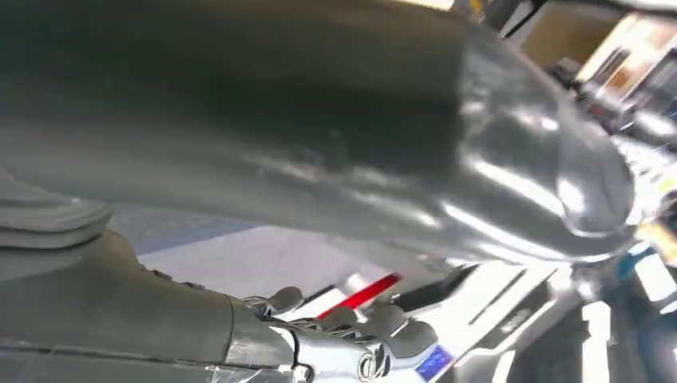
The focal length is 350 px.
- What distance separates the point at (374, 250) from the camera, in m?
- 1.353 meters
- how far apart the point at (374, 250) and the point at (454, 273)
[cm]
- 30.5 centimeters
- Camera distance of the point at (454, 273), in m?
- 1.234 meters
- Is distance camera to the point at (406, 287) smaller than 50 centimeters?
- no
